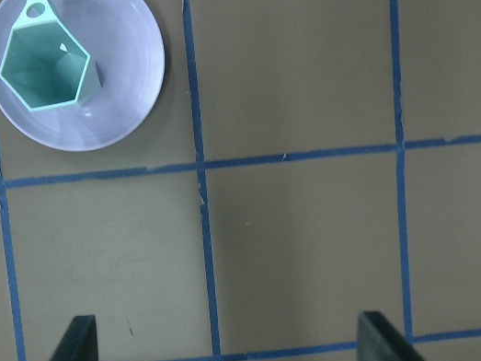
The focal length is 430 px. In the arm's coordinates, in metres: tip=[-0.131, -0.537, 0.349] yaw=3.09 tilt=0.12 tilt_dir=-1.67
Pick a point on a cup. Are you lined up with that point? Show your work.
Cup: at (45, 68)
Spot straight below the gripper: (202, 218)
Offset right in the picture ~ -0.174 m
Offset up in the picture ~ 0.175 m
Picture right, in the arm's axes = (cos(yaw), sin(yaw)) = (cos(3.09), sin(3.09)) = (-0.999, 0.052)
Picture up, in the arm's axes = (-sin(yaw), cos(yaw)) = (-0.052, -0.999)
Move = offset right * picture right + offset up * picture up = -0.174 * (-0.999, 0.052) + 0.175 * (-0.052, -0.999) = (0.165, -0.184) m
Target = tip + move = (-0.131, -0.537) + (0.165, -0.184) = (0.034, -0.721) m
Length of the move = sqrt(0.165**2 + (-0.184)**2) = 0.247 m
Lined up (within 0.02 m)? 0.247 >= 0.02, so no
